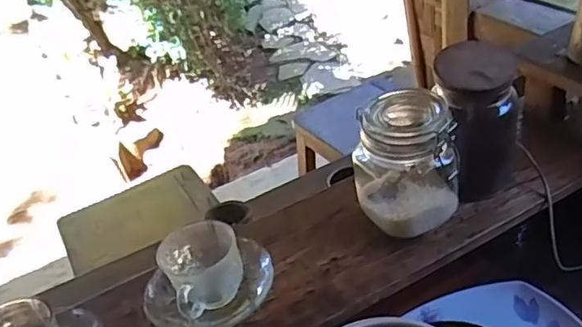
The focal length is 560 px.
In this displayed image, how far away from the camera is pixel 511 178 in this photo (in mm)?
712

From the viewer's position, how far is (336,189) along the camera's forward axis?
751mm

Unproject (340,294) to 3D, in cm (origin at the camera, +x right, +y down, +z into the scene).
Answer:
(5.5, 14.6, 61.1)

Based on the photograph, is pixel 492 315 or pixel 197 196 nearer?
pixel 492 315

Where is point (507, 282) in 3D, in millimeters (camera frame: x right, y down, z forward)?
(299, 165, 730)

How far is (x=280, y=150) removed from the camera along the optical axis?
2869 millimetres

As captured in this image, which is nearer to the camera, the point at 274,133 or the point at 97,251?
the point at 97,251

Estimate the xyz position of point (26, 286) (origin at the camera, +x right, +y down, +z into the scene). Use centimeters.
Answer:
(-98.7, 47.1, 224.2)

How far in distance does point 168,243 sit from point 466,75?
37.9 cm

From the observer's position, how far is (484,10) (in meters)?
1.25

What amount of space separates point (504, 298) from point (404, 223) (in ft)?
0.71

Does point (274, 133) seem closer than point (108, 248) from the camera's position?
No

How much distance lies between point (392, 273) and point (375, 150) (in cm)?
14.3

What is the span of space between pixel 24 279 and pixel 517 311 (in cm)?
202.8

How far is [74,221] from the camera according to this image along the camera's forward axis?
1221 millimetres

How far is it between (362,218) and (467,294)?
19.3 cm

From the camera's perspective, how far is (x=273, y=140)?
2918 millimetres

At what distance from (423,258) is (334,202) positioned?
5.91 inches

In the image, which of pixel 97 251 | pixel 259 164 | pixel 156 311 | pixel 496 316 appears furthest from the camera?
pixel 259 164

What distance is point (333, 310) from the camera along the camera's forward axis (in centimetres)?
59.2

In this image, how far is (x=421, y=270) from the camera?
2.045 ft

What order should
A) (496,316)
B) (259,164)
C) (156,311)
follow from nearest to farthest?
(156,311)
(496,316)
(259,164)

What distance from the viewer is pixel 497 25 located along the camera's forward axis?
1216 mm
